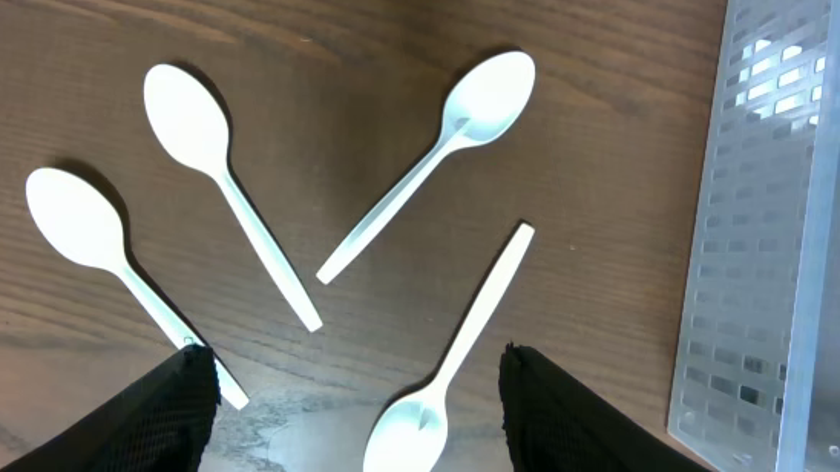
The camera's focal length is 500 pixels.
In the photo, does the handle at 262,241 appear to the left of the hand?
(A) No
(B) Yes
B
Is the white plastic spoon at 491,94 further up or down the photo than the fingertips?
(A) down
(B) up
B
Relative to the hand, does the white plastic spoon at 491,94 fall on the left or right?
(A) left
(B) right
B
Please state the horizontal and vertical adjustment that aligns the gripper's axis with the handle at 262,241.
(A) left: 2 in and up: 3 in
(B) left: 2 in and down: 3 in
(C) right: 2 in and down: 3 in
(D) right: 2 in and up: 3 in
B
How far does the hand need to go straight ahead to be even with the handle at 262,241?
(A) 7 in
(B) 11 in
A
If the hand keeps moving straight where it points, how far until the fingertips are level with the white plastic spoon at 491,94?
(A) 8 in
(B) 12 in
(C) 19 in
A
